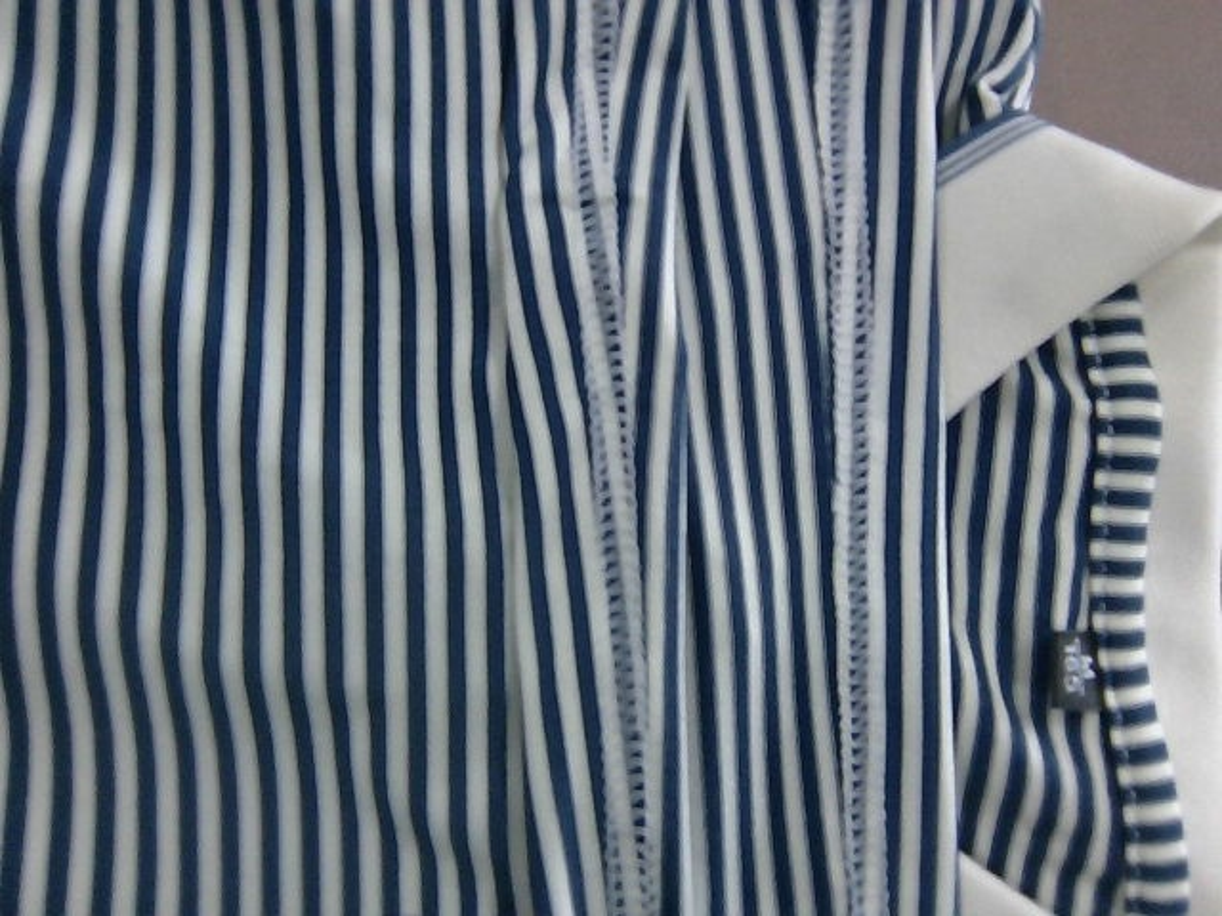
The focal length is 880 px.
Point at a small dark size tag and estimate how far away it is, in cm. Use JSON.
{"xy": [1075, 672], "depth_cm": 15.7}
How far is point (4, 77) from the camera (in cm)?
13.8
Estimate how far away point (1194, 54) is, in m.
0.185
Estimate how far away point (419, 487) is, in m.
0.146
